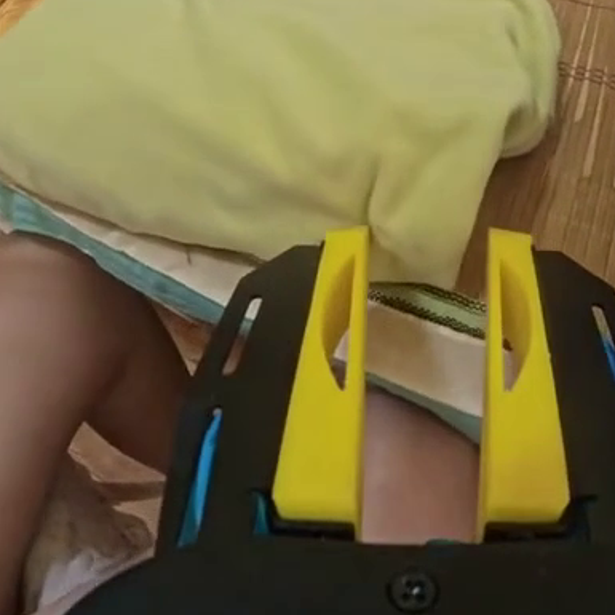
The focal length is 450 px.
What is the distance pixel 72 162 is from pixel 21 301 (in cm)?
14.9

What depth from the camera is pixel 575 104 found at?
0.688 feet

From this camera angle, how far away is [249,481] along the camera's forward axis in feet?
0.229

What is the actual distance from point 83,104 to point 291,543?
0.769 feet

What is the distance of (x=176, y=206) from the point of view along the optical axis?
0.204m

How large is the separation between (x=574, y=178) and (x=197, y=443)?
21.4cm

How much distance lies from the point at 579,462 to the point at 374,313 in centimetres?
13.6

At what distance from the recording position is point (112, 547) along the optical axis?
342 mm

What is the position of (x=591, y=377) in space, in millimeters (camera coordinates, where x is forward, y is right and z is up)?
(70, 51, -14)

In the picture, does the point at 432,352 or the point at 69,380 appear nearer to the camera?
the point at 432,352

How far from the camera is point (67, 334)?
33.1 centimetres

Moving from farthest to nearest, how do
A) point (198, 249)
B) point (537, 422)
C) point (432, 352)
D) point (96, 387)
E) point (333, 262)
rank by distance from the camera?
point (96, 387) → point (198, 249) → point (432, 352) → point (333, 262) → point (537, 422)

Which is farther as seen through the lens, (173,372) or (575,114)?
(173,372)

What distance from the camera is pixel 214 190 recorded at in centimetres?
19.4

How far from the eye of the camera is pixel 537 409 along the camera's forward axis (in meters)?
0.069

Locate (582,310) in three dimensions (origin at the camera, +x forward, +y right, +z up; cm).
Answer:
(8.1, 5.6, -0.2)

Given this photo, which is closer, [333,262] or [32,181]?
[333,262]

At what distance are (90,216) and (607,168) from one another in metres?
0.293

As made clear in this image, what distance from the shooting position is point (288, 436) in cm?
7.5

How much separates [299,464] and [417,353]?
4.79 inches

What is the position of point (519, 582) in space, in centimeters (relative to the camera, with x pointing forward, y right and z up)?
(4.6, 2.4, -3.5)

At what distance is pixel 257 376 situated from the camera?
0.084 m

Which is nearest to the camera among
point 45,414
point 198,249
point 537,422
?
point 537,422
